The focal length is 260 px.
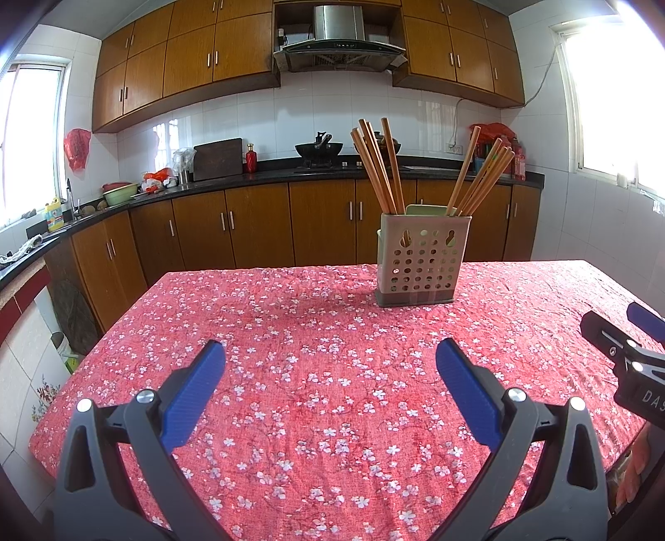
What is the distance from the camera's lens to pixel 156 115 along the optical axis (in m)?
1.470

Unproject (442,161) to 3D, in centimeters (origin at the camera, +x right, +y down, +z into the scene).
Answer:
(93.9, -93.2, 187.8)

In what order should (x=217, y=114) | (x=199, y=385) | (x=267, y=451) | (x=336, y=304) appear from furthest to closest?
(x=217, y=114) → (x=336, y=304) → (x=267, y=451) → (x=199, y=385)

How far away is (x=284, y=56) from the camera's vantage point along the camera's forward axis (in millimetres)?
1192

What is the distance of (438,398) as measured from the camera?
0.718ft

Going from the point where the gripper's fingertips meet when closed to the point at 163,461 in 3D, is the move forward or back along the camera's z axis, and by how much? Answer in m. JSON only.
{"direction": "back", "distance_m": 0.090}

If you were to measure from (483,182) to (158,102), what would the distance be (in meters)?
2.038

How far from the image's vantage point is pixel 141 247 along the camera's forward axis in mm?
1416

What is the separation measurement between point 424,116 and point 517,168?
86.3cm

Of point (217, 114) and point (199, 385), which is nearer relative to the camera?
point (199, 385)

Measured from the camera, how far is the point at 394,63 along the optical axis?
53.16 inches

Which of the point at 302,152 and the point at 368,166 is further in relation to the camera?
the point at 302,152

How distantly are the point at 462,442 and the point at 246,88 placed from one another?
214.3cm

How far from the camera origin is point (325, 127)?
1731 mm

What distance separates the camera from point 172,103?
135.7 centimetres

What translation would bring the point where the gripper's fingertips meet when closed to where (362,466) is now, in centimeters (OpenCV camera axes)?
(2.5, 12.2, 3.2)

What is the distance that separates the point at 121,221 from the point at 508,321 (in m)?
1.925

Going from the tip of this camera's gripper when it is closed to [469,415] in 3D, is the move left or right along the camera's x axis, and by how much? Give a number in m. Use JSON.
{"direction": "right", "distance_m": 0.051}

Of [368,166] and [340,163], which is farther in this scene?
[340,163]

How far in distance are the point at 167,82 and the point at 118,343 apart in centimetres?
185.7

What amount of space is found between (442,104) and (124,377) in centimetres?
243.7

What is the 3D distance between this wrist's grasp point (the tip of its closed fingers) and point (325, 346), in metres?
0.185

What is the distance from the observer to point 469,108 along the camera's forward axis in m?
1.685

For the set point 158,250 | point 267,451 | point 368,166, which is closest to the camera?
point 267,451

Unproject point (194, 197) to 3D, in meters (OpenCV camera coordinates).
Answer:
(-0.817, -0.442, 1.329)

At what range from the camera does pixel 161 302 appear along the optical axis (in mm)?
396

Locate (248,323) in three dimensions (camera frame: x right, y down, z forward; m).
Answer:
(-0.119, 0.074, 0.348)
